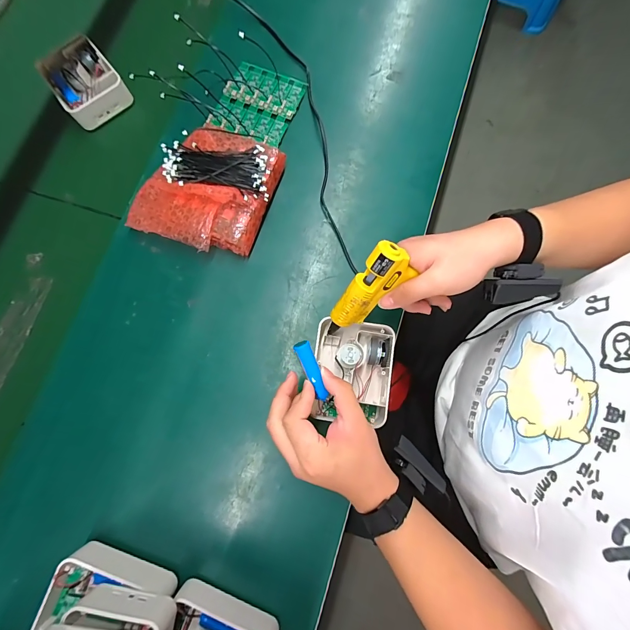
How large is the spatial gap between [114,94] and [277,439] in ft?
1.923

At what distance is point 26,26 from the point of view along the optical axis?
0.637 meters

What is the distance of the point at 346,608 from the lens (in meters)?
1.101

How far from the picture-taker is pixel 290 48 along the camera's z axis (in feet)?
1.751

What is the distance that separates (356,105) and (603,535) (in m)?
0.594

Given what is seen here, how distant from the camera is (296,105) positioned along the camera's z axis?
51.1 cm

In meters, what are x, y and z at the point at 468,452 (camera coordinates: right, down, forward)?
(0.186, 0.166, 0.387)

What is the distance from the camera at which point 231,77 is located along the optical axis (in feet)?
1.635

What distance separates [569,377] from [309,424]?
0.798 feet

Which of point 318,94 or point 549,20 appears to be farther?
point 549,20

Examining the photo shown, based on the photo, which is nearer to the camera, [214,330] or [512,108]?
[214,330]

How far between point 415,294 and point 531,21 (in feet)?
5.720

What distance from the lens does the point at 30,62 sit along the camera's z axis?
65.2 cm

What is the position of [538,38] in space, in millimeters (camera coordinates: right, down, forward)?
(951, -1179, 1363)

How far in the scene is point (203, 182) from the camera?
17.15 inches

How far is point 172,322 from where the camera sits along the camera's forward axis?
0.454m

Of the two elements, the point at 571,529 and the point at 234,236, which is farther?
the point at 234,236

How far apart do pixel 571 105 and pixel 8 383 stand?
204.1cm

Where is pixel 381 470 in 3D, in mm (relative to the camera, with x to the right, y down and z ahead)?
(71, 167, 342)

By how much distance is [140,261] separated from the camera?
0.472 meters

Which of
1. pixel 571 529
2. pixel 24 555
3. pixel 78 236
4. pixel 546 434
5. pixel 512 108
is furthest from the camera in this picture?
pixel 512 108

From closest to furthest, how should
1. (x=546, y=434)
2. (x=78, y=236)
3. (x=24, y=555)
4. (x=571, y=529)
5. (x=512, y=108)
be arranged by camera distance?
(x=571, y=529) < (x=546, y=434) < (x=24, y=555) < (x=78, y=236) < (x=512, y=108)

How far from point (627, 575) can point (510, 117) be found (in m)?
1.628
